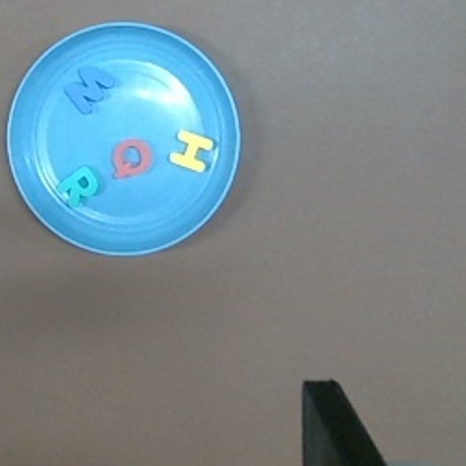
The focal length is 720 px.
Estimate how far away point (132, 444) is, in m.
0.643
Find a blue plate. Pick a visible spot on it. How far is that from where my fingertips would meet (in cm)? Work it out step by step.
Where the fingertips would meet: pixel (93, 393), depth ≈ 16.4 cm
Blue plate: pixel (122, 137), depth ≈ 62.5 cm
Ahead = object depth − fingertip depth = 62.5 − 16.4 = 46.1 cm
Right of the fingertips ≈ -0.5 cm
Down from the fingertips ≈ -5.5 cm
Total distance = √(ahead² + right² + down²) = √(46.1² + (-0.5)² + (-5.5)²) = 46.4 cm
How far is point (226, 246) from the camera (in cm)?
62.8
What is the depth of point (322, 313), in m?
0.625
